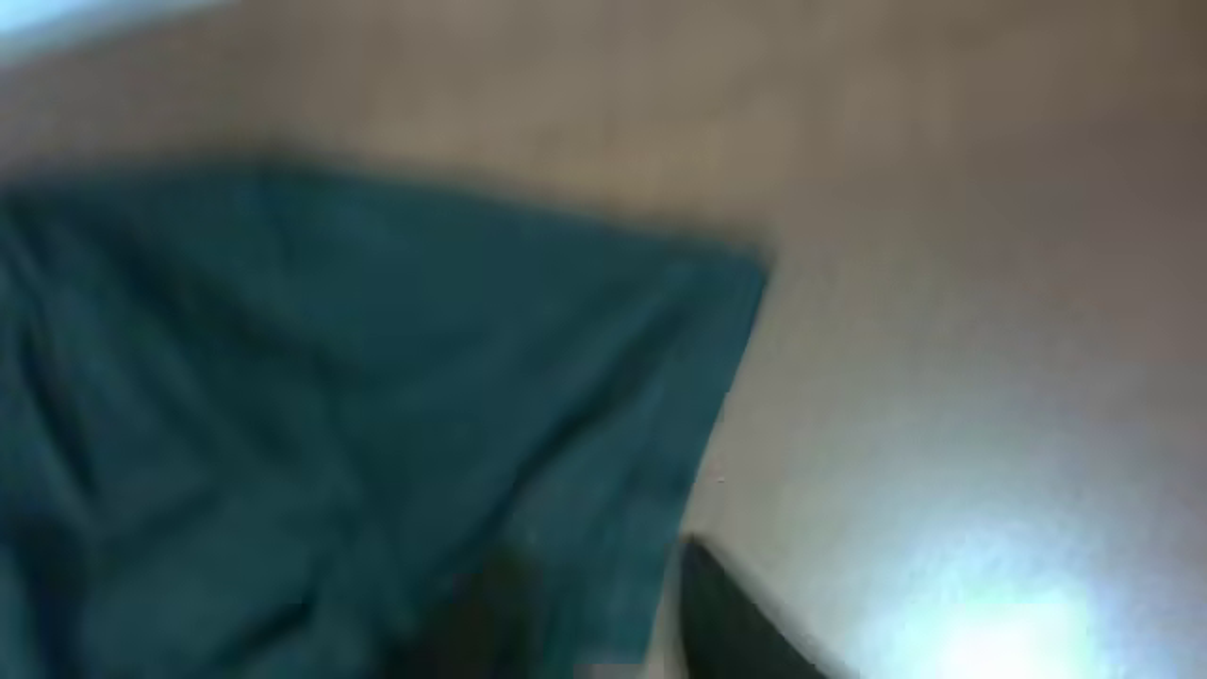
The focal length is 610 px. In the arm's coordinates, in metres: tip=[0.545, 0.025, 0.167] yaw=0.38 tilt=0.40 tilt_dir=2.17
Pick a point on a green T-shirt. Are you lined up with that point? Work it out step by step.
Green T-shirt: at (338, 378)
Where the gripper would land: (636, 400)
Error right in the image ≈ -0.138 m
Error up in the image ≈ 0.008 m
Image right, in the arm's axes = (cos(yaw), sin(yaw)) = (cos(0.38), sin(0.38)) = (0.929, 0.371)
Image up, in the arm's axes = (-sin(yaw), cos(yaw)) = (-0.371, 0.929)
Move = error right × image right + error up × image up = -0.138 × (0.929, 0.371) + 0.008 × (-0.371, 0.929) = (-0.131, -0.044) m
Target = tip + move = (0.545, 0.025) + (-0.131, -0.044) = (0.414, -0.019) m
Length of the move = √((-0.131)² + (-0.044)²) = 0.138 m
Lined up (within 0.02 m)? 0.138 ≥ 0.02, so no
